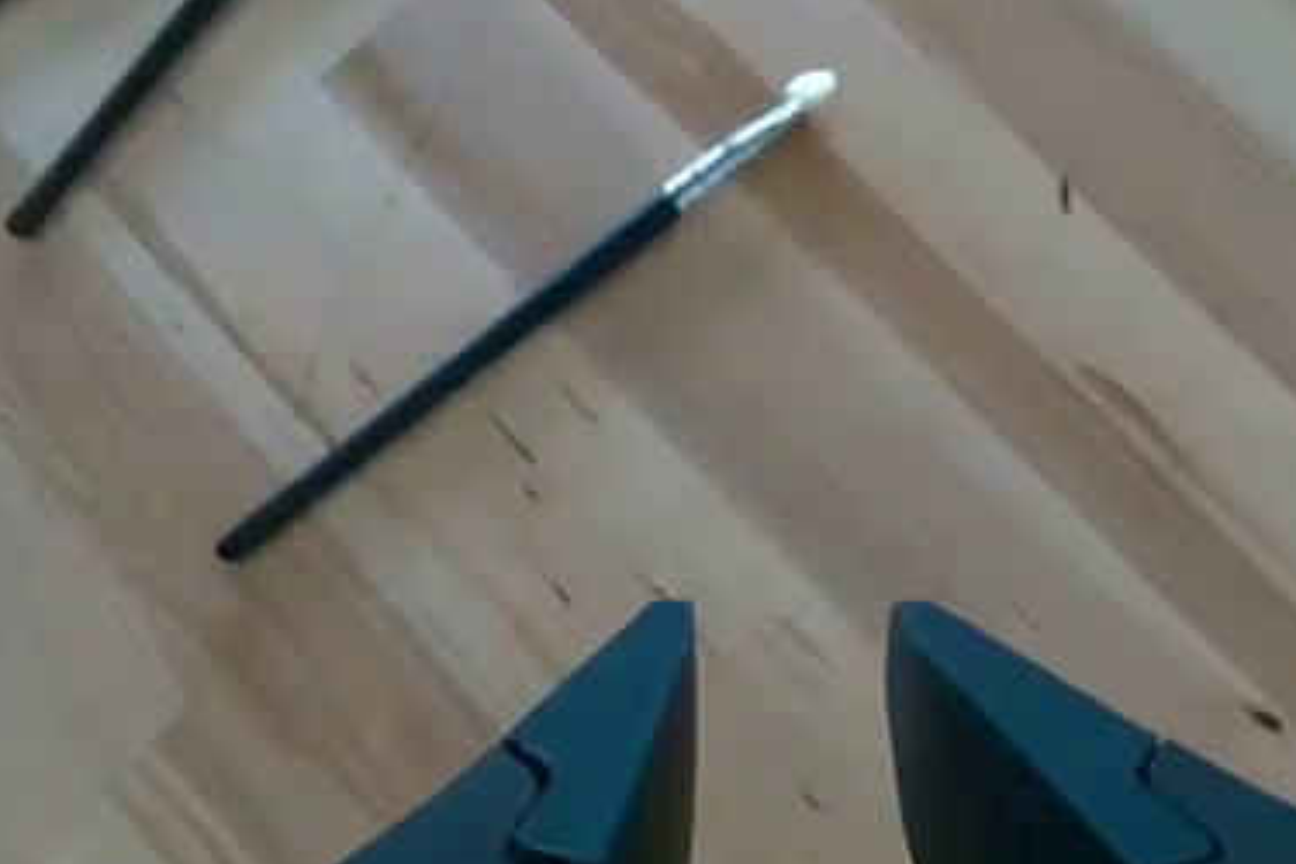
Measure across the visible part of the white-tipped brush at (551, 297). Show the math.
Actual size ≈ 14.6 cm
Opposite edges: (225, 559), (831, 73)
Apparent size = √((831 - 225)² + (559 - 73)²) = 777 px
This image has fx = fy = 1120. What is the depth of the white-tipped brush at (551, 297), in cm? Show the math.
Depth = focal length × actual size / apparent size = 1120 × 14.6 / 777 = 21.0 cm
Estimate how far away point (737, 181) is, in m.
0.214
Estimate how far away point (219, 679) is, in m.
0.203
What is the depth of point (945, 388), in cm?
20.7
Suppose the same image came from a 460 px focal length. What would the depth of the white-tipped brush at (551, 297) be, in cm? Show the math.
Depth = focal length × actual size / apparent size = 460 × 14.6 / 777 = 8.6 cm
